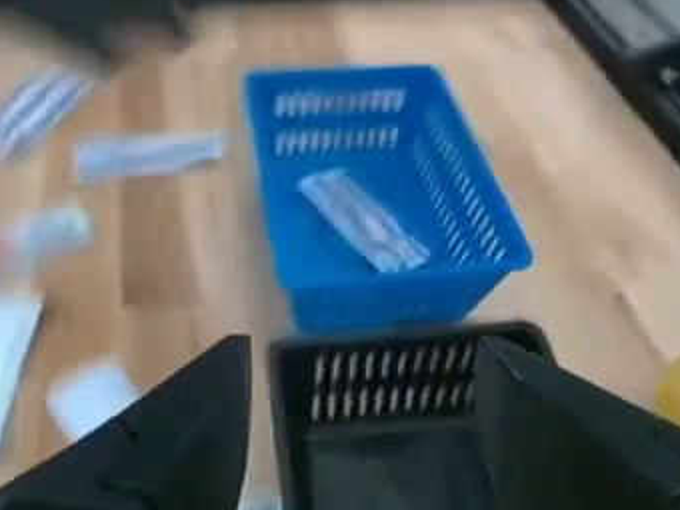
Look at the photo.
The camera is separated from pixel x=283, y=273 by 10.5 inches.
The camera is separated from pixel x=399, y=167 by 15.4 inches.
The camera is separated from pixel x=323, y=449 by 10.9 inches.
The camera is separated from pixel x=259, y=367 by 11.8 inches.
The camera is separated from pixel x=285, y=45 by 18.6 inches.
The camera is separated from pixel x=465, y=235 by 13.2 inches.
